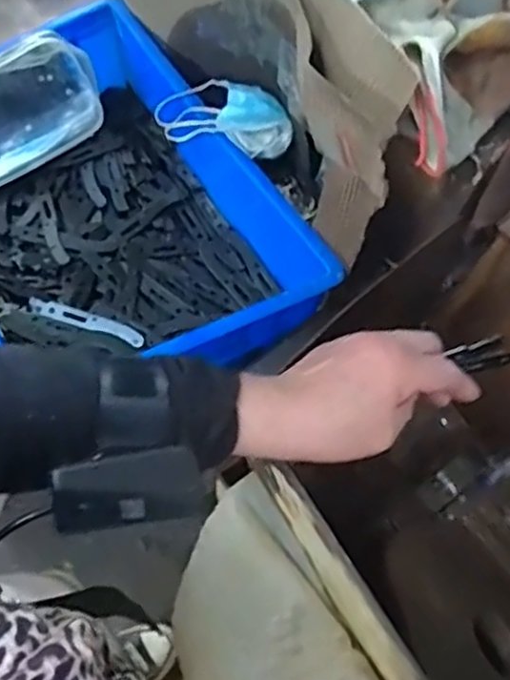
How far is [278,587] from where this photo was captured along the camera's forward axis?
531mm

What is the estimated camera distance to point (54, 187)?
0.752 m

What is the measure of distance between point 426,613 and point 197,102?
496 millimetres

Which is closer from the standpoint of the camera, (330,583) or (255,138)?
(330,583)

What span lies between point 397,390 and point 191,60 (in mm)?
450

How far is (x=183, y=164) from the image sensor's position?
0.764 meters

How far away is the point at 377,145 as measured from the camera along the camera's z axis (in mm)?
496

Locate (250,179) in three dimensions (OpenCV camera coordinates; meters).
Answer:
(-0.005, -0.158, 0.683)

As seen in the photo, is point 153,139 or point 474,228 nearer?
point 474,228

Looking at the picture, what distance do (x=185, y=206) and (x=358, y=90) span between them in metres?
0.308

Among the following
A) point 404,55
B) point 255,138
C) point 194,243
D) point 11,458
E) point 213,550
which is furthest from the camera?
point 194,243

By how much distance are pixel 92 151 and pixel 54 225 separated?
10.8 centimetres

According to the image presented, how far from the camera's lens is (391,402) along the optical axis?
391mm

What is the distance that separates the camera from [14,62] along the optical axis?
68.4 centimetres

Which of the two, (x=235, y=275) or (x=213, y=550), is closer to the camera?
(x=213, y=550)

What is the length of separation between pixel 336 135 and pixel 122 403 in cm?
28.8

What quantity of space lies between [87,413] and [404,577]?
0.962 feet

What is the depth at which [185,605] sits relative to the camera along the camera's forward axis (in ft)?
1.913

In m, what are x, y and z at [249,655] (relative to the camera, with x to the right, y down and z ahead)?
(-0.005, 0.242, 0.540)

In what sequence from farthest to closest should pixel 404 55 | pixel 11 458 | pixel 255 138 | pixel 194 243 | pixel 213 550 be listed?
pixel 194 243, pixel 255 138, pixel 213 550, pixel 404 55, pixel 11 458

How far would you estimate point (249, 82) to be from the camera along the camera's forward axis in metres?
0.657

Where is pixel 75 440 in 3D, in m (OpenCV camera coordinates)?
(-0.087, 0.048, 0.334)

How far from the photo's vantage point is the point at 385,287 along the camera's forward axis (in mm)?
636
